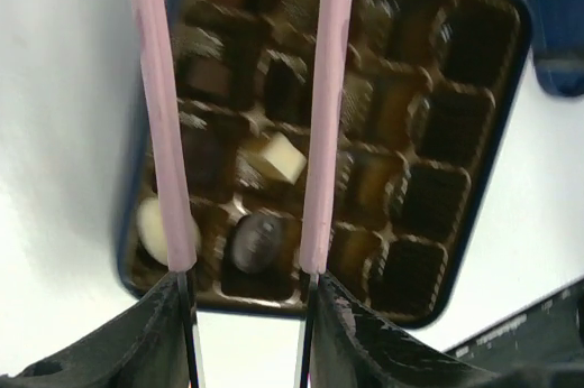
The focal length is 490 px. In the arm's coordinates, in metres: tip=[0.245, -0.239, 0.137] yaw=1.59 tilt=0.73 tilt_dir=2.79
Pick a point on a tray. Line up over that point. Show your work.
Tray: at (438, 44)
Where the gripper would land: (195, 216)
Offset right in the image ≈ 0.127 m
Offset up in the image ≈ 0.082 m
Image right, in the arm's axes = (cos(yaw), sin(yaw)) = (cos(1.59), sin(1.59)) = (-0.019, 1.000)
Image up, in the arm's axes = (-sin(yaw), cos(yaw)) = (-1.000, -0.019)
Move = offset right × image right + offset up × image up = 0.127 × (-0.019, 1.000) + 0.082 × (-1.000, -0.019) = (-0.084, 0.125) m
New position = tip + move = (0.245, -0.239) + (-0.084, 0.125) = (0.161, -0.114) m
Distance to move = √((-0.084)² + 0.125²) = 0.151 m
Lined up already (within 0.02 m)? 0.151 ≥ 0.02, so no
